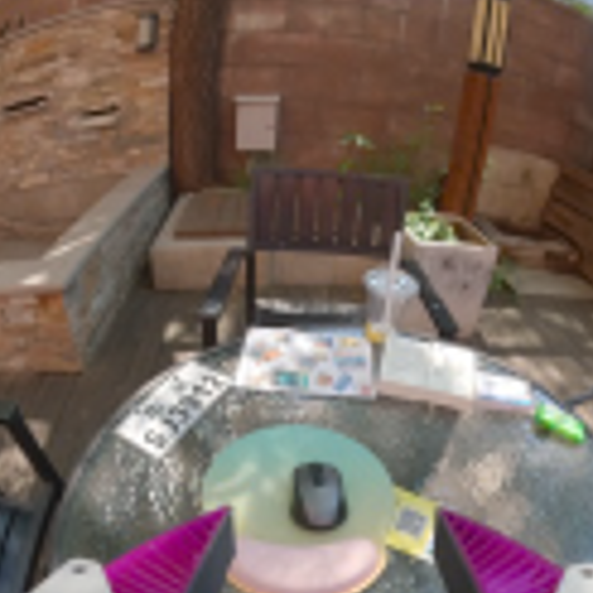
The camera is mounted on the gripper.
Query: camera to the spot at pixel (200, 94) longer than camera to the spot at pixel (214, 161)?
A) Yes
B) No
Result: B
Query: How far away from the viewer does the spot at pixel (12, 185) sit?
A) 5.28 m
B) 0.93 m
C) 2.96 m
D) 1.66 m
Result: C
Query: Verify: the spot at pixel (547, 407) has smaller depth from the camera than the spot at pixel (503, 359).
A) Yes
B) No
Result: A
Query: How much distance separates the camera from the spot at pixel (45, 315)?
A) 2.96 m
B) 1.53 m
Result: B
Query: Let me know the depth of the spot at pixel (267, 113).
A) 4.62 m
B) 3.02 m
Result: B
